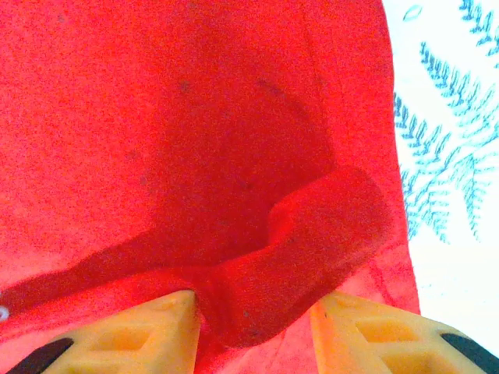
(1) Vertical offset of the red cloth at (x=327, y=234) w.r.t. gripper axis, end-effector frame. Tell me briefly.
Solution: Moving 1.9 cm up aligns it.
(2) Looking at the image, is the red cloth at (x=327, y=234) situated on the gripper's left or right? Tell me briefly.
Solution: The red cloth at (x=327, y=234)? right.
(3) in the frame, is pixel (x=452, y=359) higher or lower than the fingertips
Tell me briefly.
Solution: Pixel (x=452, y=359) is lower in the frame.
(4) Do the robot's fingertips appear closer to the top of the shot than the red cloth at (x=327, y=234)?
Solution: No.
